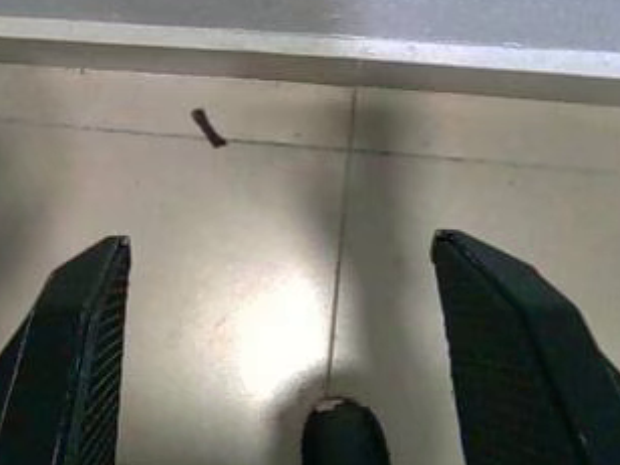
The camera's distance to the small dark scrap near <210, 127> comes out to 69.8cm.
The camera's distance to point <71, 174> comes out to 70.2cm.
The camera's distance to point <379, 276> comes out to 69.6cm.
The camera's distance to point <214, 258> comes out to 69.9cm.
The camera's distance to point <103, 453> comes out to 9.0cm.
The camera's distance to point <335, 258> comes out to 69.7cm.
